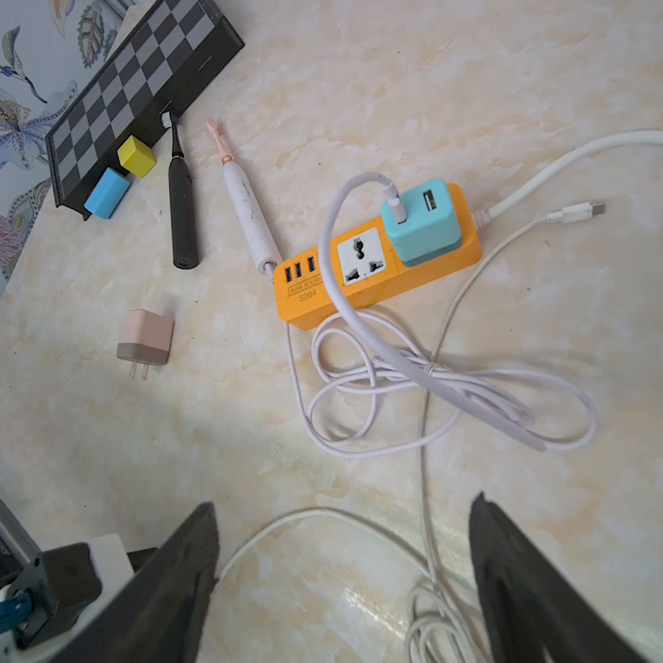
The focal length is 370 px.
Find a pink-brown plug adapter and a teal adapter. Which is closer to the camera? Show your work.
Pink-brown plug adapter: at (146, 335), depth ~ 35.9 cm
Teal adapter: at (426, 236), depth ~ 21.8 cm
Compare the depths: 21.8 < 35.9
Closer: teal adapter
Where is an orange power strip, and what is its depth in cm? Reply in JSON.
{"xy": [304, 305], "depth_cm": 28.7}
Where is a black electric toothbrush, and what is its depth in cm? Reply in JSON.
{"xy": [183, 208], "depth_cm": 40.0}
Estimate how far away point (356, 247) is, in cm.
28.2
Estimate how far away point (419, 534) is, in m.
0.241
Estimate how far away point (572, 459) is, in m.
0.216
